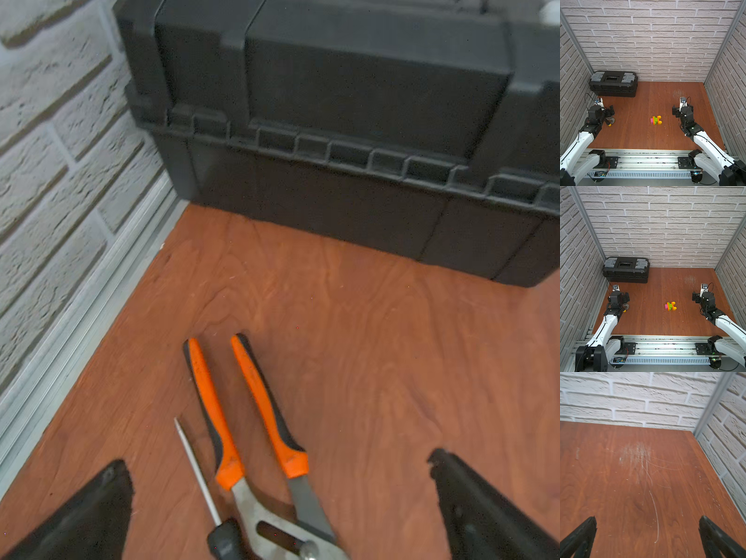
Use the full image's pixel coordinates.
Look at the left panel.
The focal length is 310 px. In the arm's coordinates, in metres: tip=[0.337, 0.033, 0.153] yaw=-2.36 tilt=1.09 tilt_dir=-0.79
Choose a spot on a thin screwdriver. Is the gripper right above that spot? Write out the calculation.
Thin screwdriver: pixel (199, 469)
Where the gripper would land: (286, 502)
Gap right in the image ~ -0.064 m
Gap up in the image ~ 0.019 m
Image right, in the arm's axes = (cos(yaw), sin(yaw)) = (cos(-2.36), sin(-2.36)) = (-0.710, -0.704)
Image up, in the arm's axes = (-sin(yaw), cos(yaw)) = (0.704, -0.710)
Move = gap right * image right + gap up * image up = -0.064 * (-0.710, -0.704) + 0.019 * (0.704, -0.710) = (0.059, 0.032) m
Target = tip + move = (0.337, 0.033) + (0.059, 0.032) = (0.396, 0.065) m
Distance to move = sqrt(0.059**2 + 0.032**2) = 0.067 m
Lined up (within 0.02 m)? 0.067 >= 0.02, so no
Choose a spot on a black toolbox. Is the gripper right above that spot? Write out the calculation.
Black toolbox: pixel (402, 145)
Where the gripper would land: (286, 502)
Gap right in the image ~ 0.086 m
Gap up in the image ~ 0.199 m
Image right, in the arm's axes = (cos(yaw), sin(yaw)) = (cos(-2.36), sin(-2.36)) = (-0.710, -0.704)
Image up, in the arm's axes = (-sin(yaw), cos(yaw)) = (0.704, -0.710)
Move = gap right * image right + gap up * image up = 0.086 * (-0.710, -0.704) + 0.199 * (0.704, -0.710) = (0.079, -0.202) m
Target = tip + move = (0.337, 0.033) + (0.079, -0.202) = (0.416, -0.169) m
Distance to move = sqrt(0.079**2 + (-0.202)**2) = 0.217 m
Lined up (within 0.02 m)? 0.217 >= 0.02, so no
